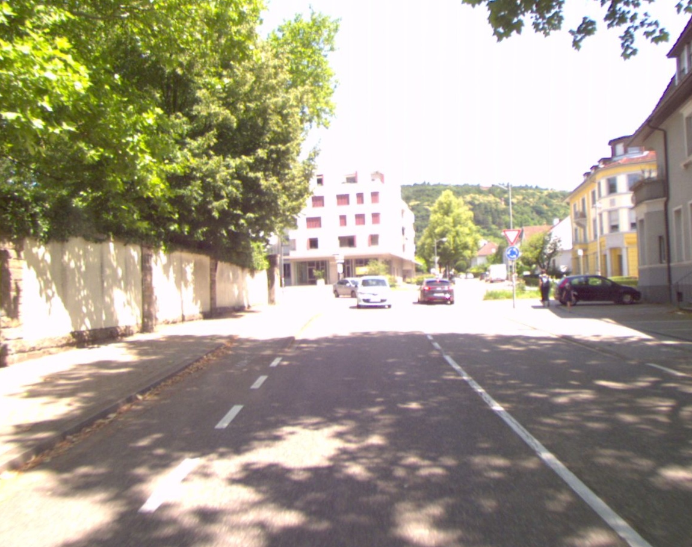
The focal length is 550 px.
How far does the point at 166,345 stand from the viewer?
13.2 m

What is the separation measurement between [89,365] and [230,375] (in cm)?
283

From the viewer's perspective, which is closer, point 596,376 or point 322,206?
point 596,376

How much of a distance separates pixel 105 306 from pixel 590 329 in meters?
13.1

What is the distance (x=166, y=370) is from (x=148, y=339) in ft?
16.8

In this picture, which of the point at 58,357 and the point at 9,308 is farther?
the point at 58,357

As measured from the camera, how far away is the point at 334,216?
75737 mm

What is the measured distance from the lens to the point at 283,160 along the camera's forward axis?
18.6 metres

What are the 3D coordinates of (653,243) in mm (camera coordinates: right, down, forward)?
(14082, -1364, 24802)

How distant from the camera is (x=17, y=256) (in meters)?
9.99

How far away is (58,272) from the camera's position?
11.3 m

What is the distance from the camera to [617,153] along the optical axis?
50.6m

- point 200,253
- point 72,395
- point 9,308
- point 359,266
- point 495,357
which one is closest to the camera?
point 72,395

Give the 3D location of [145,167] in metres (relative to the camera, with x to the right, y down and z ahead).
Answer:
(-4.32, -2.27, 11.91)

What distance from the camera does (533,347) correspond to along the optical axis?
12.5 m

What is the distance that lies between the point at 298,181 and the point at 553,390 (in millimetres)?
12817

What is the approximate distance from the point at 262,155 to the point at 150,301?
617cm

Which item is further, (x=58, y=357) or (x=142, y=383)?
(x=58, y=357)

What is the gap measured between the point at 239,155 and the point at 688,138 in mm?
17505

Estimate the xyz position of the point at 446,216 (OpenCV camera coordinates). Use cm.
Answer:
(1381, -779, 7523)

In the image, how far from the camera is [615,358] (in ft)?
34.8

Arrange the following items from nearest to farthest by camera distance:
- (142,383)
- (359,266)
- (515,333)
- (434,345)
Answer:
(142,383), (434,345), (515,333), (359,266)

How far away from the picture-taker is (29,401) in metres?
7.47
